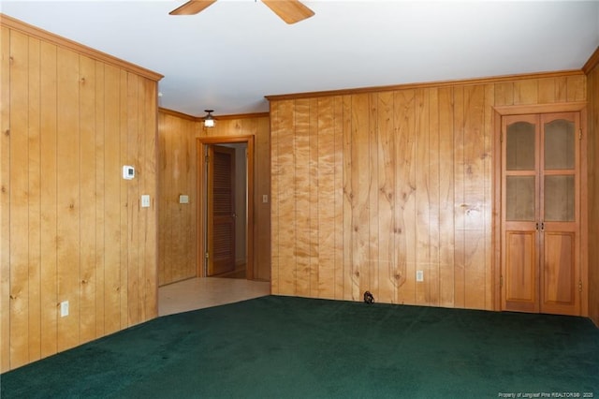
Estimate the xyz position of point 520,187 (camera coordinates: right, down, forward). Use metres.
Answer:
(2.39, -0.13, 4.70)

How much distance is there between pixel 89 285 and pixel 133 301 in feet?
1.91

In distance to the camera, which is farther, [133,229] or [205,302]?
[205,302]

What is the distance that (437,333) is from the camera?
13.0 ft

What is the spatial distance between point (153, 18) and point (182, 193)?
3.89m

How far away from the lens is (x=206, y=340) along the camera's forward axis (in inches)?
150

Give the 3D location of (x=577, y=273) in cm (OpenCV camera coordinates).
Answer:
(286, 77, 448)

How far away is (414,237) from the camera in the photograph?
4.99 m

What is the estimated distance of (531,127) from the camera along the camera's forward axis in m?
4.67

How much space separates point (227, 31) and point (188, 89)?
189 cm

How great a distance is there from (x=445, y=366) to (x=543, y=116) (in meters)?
2.96

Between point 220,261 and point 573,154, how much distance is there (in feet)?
17.1

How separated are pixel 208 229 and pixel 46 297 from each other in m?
3.68

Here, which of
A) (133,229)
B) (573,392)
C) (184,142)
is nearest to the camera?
(573,392)

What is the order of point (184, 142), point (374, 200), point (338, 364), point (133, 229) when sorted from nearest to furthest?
1. point (338, 364)
2. point (133, 229)
3. point (374, 200)
4. point (184, 142)

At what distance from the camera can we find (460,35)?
11.3ft

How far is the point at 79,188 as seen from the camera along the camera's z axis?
12.1 feet

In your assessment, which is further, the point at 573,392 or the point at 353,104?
the point at 353,104

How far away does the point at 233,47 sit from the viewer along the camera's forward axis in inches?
147

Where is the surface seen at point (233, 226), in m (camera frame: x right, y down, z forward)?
(-1.16, 0.47, 7.69)

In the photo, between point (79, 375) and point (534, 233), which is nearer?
point (79, 375)

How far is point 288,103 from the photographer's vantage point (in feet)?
18.1

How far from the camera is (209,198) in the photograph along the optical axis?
23.2 ft
